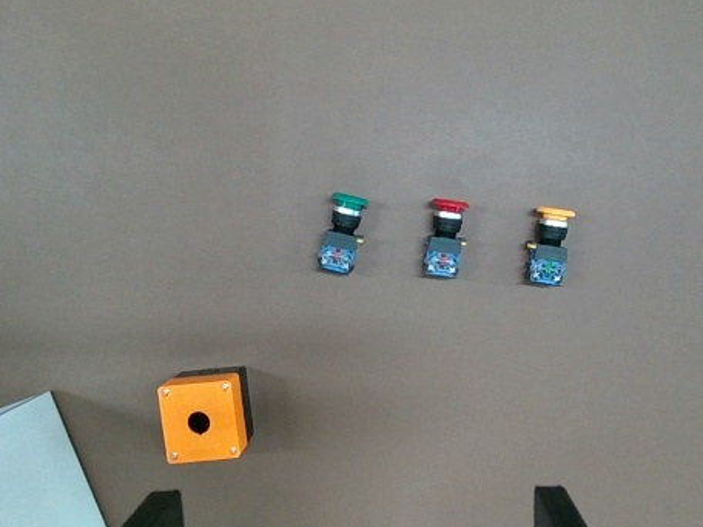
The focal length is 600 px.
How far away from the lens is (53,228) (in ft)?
2.12

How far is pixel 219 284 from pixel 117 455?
22.0 centimetres

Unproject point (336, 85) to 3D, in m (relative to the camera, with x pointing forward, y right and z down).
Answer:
(0.617, -0.014, -0.182)

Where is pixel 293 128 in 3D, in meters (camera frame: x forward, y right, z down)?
(0.623, -0.058, -0.138)

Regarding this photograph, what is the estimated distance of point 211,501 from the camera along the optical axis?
657 mm

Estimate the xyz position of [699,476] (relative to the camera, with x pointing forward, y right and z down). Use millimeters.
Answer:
(620, 383, 236)

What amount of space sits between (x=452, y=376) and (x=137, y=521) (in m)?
0.52

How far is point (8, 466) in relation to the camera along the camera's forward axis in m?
0.55

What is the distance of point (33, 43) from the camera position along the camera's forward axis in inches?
25.01

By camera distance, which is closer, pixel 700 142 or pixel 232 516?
pixel 700 142

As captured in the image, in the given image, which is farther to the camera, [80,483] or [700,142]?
[80,483]

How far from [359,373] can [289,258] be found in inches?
5.66

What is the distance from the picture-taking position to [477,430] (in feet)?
2.08

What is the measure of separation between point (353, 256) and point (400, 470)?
24.1 cm

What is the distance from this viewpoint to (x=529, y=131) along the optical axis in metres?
0.61

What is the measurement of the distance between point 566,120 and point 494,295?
195mm

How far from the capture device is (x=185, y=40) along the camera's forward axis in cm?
62.5

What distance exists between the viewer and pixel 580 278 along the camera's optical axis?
61.5 cm

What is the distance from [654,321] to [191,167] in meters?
0.51

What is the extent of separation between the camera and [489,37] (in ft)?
1.98
